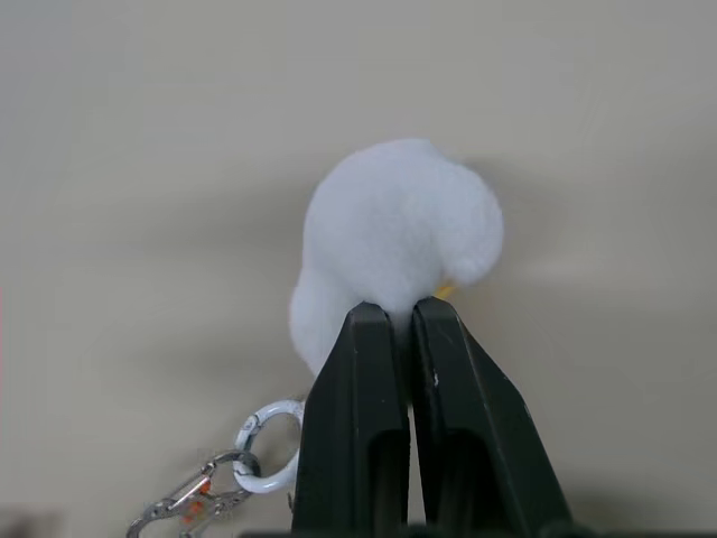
What's the range from the camera to the spot at pixel 522,450?
[a] 4.3 cm
[b] 6.1 cm
[b] 6.1 cm
Estimate how far the spot at pixel 253,444 lies from the white plush charm located at 392,229 in the physical scene.
[a] 4.3 cm
[b] 7.7 cm
[c] 13.9 cm
[d] 2.4 cm
[b] 7.7 cm
What's the length of the vector from the spot at pixel 509,428 to the spot at pixel 361,156?
[a] 2.2 cm
[b] 3.1 cm
[c] 4.5 cm
[d] 6.4 cm
[d] 6.4 cm
how far away is the white plush charm located at 392,229 from the camera in this shot
[a] 13.4 cm
[b] 5.9 cm
[c] 8.9 cm
[d] 20.2 cm
[c] 8.9 cm
In this picture, how far from the camera is the spot at pixel 361,163?
[a] 9.7 cm
[b] 19.9 cm
[c] 41.0 cm
[a] 9.7 cm
How far does the camera sit from the spot at pixel 361,156?
[a] 9.9 cm
[b] 6.4 cm
[a] 9.9 cm
The spot at pixel 253,444 further away than the spot at pixel 419,451?
[a] No
[b] Yes
[b] Yes
What's the camera's distance to the spot at pixel 509,428?
[a] 13.5 cm
[b] 19.9 cm
[c] 9.2 cm
[d] 6.2 cm
[d] 6.2 cm
